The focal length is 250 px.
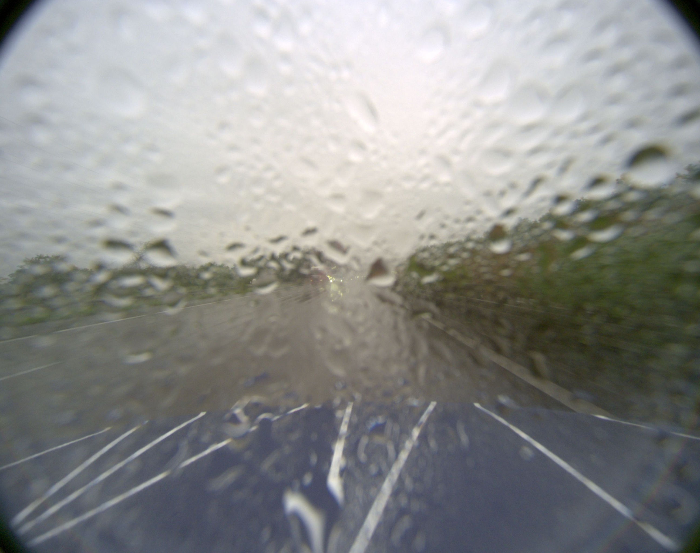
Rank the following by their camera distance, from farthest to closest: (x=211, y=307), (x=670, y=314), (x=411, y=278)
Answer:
(x=211, y=307), (x=411, y=278), (x=670, y=314)

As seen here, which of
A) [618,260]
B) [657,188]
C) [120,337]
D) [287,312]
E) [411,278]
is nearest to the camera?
[618,260]

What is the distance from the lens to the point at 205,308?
14504 mm

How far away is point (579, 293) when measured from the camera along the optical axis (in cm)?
345

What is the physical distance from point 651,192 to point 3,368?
4829 cm

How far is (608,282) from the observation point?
3288mm

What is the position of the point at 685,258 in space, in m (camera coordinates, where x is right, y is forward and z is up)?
(3.67, 2.71, 0.22)

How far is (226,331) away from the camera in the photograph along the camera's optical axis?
785cm

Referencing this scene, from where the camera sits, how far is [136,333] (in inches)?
313

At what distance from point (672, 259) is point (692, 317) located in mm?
1096

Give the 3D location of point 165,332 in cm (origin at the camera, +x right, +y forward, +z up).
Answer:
(-613, 812, -175)

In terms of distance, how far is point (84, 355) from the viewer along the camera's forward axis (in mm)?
5805

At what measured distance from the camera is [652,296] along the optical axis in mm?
2747

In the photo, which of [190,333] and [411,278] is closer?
[190,333]

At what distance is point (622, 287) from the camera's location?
3042 millimetres

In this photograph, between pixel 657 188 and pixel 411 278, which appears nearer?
pixel 411 278

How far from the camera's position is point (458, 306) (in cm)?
801

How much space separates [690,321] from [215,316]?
13147 mm

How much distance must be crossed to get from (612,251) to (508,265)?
323cm

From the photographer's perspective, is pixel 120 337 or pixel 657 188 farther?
pixel 657 188

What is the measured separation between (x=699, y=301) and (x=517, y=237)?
53781 mm

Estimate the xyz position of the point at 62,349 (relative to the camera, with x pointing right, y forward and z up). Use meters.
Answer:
(-7.57, 6.45, -1.82)

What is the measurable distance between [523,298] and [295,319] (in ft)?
25.0
